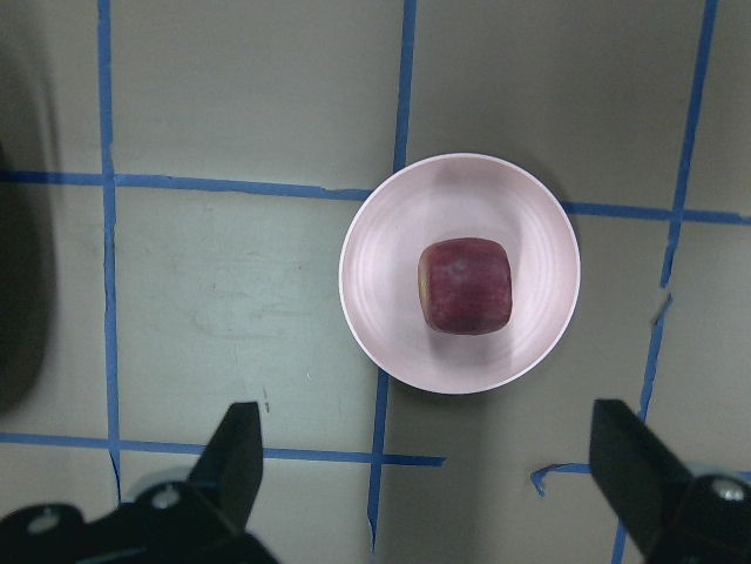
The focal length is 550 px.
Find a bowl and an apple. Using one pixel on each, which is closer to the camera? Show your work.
Bowl: pixel (460, 194), depth ≈ 45.1 cm
Apple: pixel (462, 273), depth ≈ 39.1 cm
Depths: 39.1 < 45.1
Answer: apple
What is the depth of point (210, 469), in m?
0.111
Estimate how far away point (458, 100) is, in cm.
44.3
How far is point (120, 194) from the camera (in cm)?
45.2
